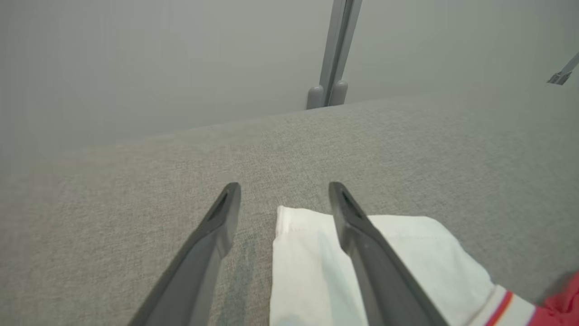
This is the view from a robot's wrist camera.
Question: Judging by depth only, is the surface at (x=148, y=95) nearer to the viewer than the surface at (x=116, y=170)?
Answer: No

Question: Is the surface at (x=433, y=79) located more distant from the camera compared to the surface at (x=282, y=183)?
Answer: Yes

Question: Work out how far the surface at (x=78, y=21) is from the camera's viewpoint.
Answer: 12.6 inches

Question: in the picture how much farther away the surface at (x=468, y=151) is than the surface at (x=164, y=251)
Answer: 3.2 inches

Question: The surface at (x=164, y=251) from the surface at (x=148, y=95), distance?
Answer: 16.4 inches

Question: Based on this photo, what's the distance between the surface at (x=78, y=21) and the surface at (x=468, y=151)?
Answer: 22.1 inches

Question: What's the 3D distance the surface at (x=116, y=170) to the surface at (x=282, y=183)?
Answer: 5.8 inches

